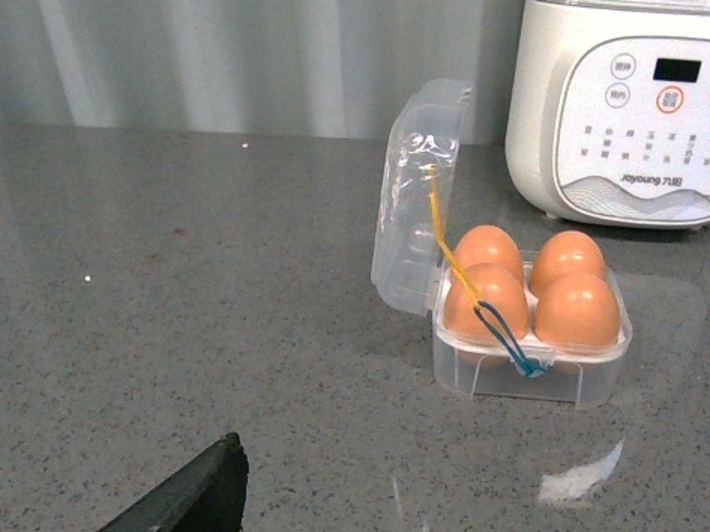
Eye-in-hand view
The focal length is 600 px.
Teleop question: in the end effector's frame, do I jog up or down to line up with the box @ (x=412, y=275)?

Go down.

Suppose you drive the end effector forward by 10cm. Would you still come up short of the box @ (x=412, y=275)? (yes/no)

Yes.

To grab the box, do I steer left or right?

Should be left.

